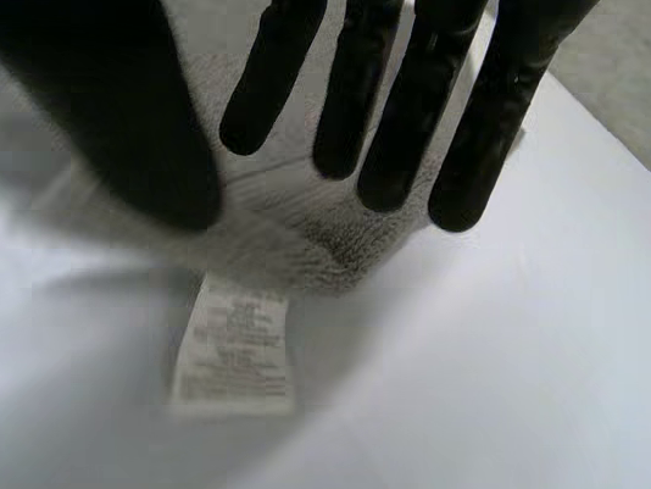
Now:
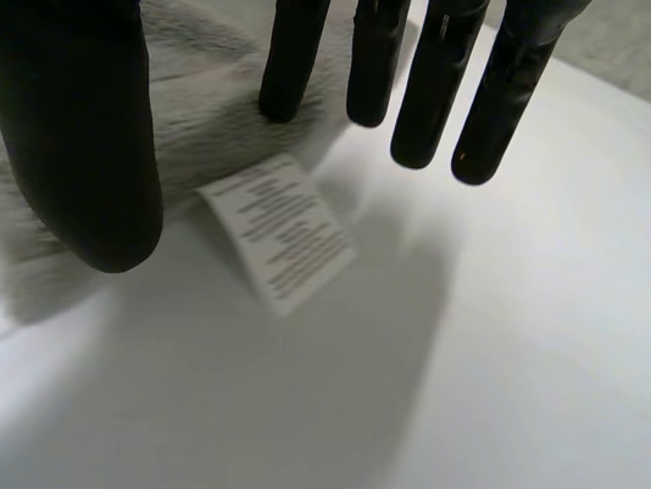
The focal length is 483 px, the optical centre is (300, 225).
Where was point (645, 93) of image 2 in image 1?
out of view
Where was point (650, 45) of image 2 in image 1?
out of view
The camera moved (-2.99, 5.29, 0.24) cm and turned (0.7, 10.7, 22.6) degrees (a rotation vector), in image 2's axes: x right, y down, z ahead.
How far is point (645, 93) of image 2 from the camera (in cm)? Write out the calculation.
Same point in image 1: out of view, so can't triangulate
Depth ≈ 58.0 cm
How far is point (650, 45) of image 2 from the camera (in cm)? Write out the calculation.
Same point in image 1: out of view, so can't triangulate
Depth ≈ 55.5 cm
